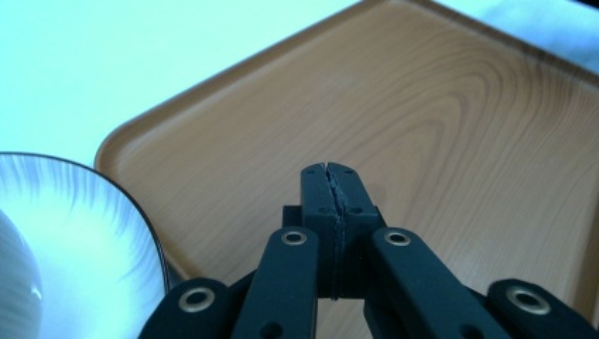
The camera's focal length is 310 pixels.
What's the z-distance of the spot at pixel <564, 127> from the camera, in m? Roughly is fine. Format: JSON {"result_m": 0.26}
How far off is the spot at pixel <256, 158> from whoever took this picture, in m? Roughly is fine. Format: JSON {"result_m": 0.21}
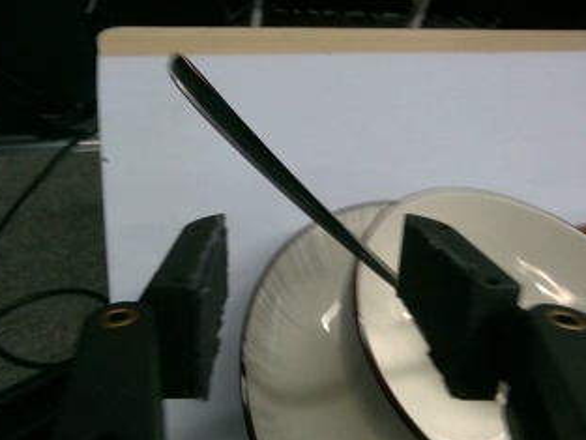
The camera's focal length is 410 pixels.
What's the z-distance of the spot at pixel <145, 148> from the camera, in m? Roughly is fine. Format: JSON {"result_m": 0.26}
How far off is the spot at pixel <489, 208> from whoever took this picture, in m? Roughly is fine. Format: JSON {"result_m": 0.17}
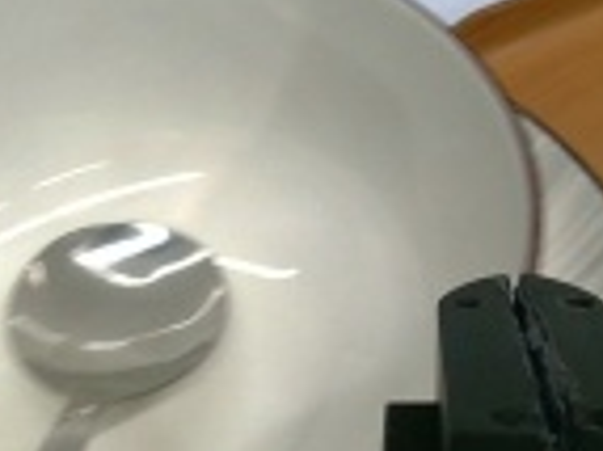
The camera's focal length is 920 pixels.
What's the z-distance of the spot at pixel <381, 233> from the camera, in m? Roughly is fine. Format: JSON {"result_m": 0.17}
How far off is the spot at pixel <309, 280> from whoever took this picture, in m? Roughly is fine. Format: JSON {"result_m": 0.18}
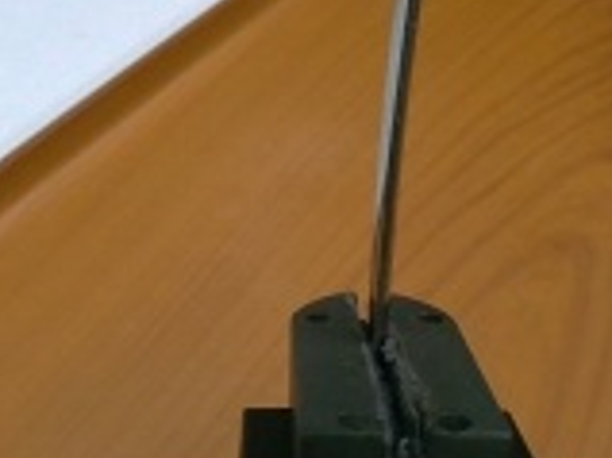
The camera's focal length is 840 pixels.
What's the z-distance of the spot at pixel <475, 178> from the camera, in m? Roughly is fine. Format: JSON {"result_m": 0.27}
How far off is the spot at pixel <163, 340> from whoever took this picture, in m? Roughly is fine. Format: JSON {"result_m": 0.22}
